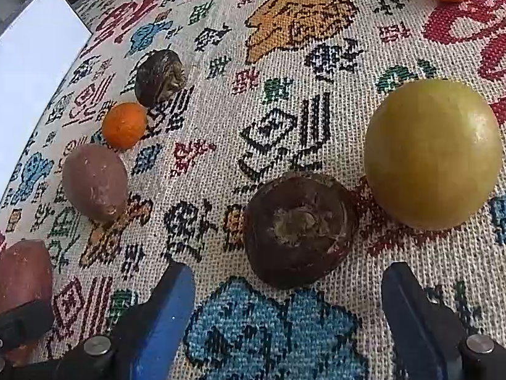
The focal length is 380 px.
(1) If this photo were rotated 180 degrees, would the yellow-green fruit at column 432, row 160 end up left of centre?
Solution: yes
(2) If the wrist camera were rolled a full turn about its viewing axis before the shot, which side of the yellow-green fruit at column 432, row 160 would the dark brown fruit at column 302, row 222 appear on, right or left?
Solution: left
